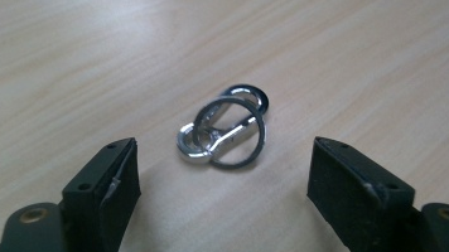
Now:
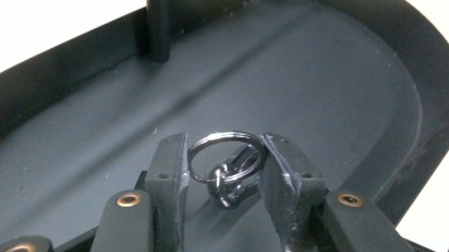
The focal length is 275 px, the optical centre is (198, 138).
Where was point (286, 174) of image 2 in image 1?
on the gripper
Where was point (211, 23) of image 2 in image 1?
out of view
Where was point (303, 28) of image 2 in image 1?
out of view
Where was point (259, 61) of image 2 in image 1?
out of view
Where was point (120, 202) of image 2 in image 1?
on the gripper
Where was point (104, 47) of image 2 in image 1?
out of view
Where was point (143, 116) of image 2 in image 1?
out of view
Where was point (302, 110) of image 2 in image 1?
out of view
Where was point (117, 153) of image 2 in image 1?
out of view
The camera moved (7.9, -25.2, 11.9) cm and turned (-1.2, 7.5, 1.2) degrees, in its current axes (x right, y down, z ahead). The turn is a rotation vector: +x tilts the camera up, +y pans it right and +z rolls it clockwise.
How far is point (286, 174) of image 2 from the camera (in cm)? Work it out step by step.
Match in image 1: it moves with the camera, so can't triangulate
Estimated depth ≈ 7.9 cm
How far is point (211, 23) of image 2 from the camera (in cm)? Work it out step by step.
Match in image 1: out of view, so can't triangulate
Estimated depth ≈ 18.5 cm
